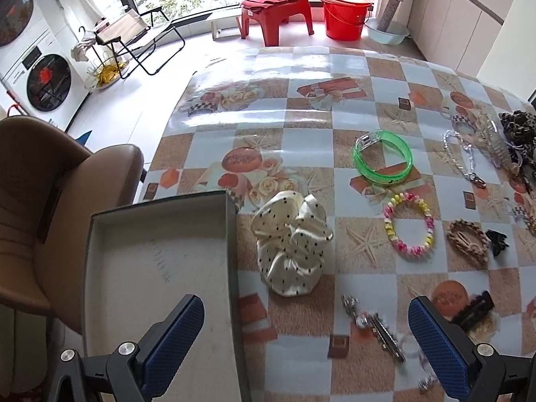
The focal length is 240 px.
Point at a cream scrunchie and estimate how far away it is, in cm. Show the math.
Pixel: (292, 230)
Edge pixels: (284, 191), (304, 293)
Size in the image = √((304 − 284)² + (293 − 191)²) = 104 px
True size ≈ 10.1 cm
Distance = focal length × true size / size in the image = 240 × 10.1 / 104 = 23.3 cm
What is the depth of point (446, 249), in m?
0.25
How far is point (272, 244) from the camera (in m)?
0.23
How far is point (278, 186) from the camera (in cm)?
28.1
